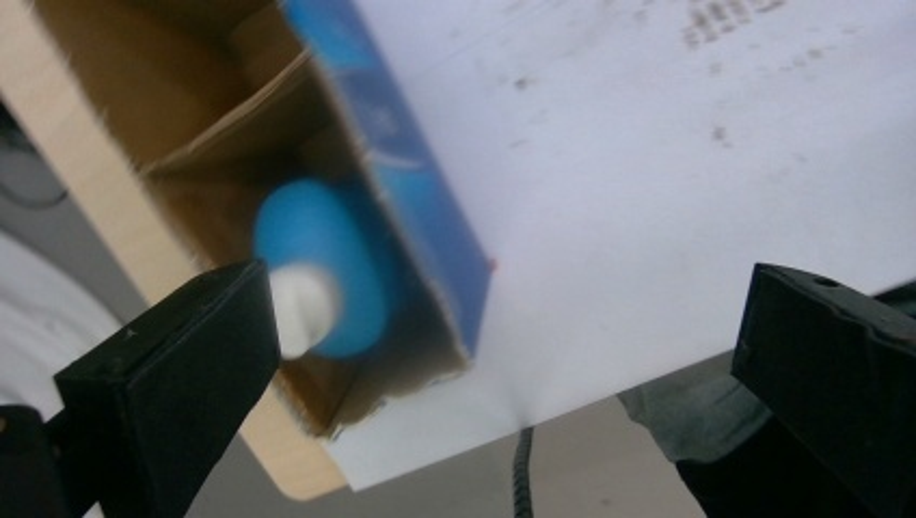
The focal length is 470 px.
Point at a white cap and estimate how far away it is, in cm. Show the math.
Location: (303, 285)
Edges: (300, 264), (313, 343)
Size in pixels = sqrt((313 - 300)^2 + (343 - 264)^2) = 80 px
True size ≈ 3.2 cm
Depth = focal length * true size / size in pixels = 470 * 3.2 / 80 = 18.8 cm
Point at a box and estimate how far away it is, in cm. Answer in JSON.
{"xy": [210, 130], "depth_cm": 20.0}
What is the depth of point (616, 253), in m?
0.355
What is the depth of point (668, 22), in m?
0.310
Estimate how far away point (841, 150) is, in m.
0.320
